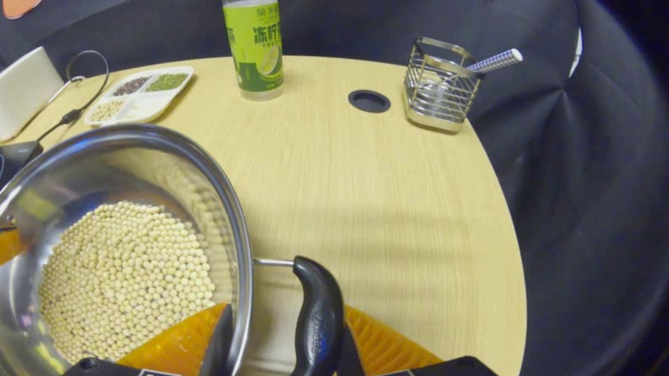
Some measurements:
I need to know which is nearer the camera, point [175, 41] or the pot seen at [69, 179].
Should be the pot seen at [69, 179].
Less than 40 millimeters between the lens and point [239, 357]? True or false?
False.
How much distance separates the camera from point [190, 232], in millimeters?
Roughly 186 millimeters from the viewpoint.
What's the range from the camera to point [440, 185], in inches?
Looks like 10.3 inches.
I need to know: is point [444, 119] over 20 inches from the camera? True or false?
False.
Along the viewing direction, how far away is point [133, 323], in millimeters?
The depth is 130 millimeters.
